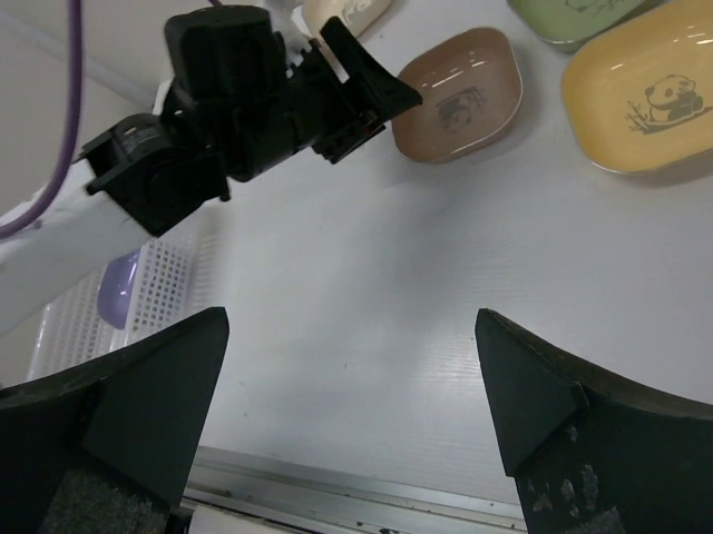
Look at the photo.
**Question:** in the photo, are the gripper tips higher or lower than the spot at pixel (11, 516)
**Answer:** higher

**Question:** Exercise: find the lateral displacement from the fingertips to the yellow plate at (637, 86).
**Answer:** 24.6 cm to the right

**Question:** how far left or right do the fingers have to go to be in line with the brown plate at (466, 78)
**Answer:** 11.6 cm to the right

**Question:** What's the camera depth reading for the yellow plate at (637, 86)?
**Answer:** 38.6 cm

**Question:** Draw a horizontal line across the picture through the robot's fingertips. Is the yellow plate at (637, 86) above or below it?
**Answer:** above

